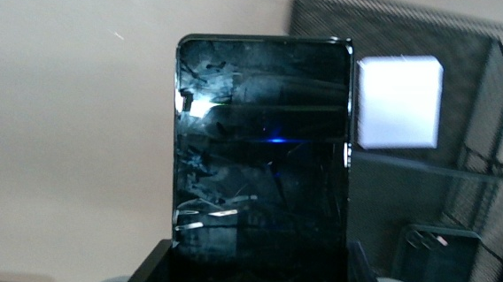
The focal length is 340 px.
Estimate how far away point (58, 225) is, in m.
0.428
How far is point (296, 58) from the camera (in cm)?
13.5
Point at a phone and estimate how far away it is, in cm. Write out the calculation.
Location: (262, 148)
Opposite edges: (173, 186), (347, 191)
Span in the image = sqrt((347 - 173)^2 + (191 - 186)^2) = 174 px
Physical span: about 7.1 cm
Depth = focal length * physical span / span in the image = 340 * 7.1 / 174 = 13.9 cm
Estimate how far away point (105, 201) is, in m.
0.425
